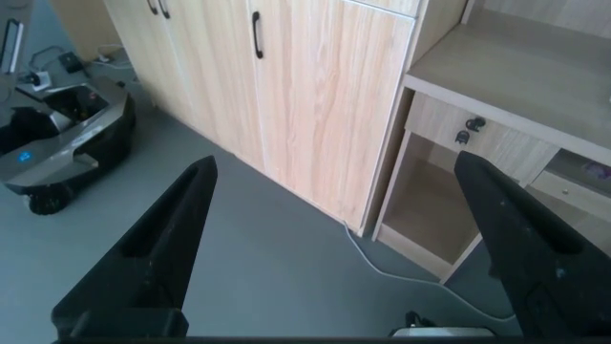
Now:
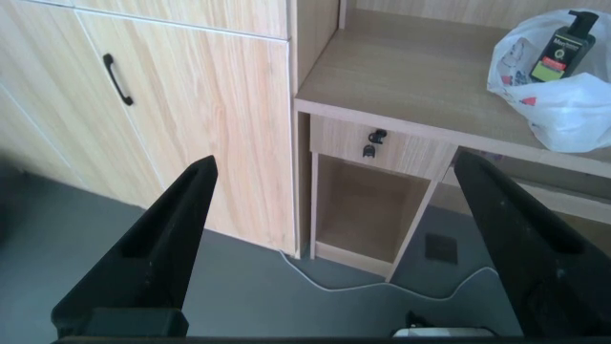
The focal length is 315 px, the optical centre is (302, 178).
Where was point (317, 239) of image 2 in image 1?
[383, 221]
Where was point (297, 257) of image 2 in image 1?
[359, 235]
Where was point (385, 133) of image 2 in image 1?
[484, 122]
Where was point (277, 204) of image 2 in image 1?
[358, 174]
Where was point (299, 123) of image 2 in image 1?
[402, 98]
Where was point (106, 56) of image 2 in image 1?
[255, 13]
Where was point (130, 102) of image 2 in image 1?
[260, 56]
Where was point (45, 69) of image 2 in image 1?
[204, 19]
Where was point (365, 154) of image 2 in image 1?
[457, 139]
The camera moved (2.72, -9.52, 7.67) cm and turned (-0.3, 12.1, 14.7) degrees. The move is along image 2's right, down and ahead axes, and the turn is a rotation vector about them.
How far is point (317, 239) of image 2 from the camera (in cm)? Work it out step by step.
Same point in image 1: (383, 221)
Lens distortion: small
Without the rotation = (383, 221) rotated by (0.3, -12.1, -14.7) degrees = (323, 205)
Shift in y = 205 - 239 = -34 px
Pixels from centre = 205 - 178 = 27 px
Depth = (focal length * move down - pixels from centre * move ahead) / shift = (315 * (-9.52) - 27 * 7.67) / (-34) = (-2998.8 - 207.09) / (-34) = -3205.89 / (-34) = 94.3 cm
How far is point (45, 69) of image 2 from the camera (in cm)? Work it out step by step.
Same point in image 1: (204, 19)
Lens distortion: small
Without the rotation = (204, 19) rotated by (0.3, -12.1, -14.7) degrees = (81, 42)
Shift in x = 81 - 45 = 36 px
Pixels from centre = 81 - 302 = -221 px
Depth = (focal length * move right - pixels from centre * move ahead) / shift = (315 * 2.72 - (-221) * 7.67) / 36 = (856.8 - (-1695.07)) / 36 = 2551.87 / 36 = 70.9 cm
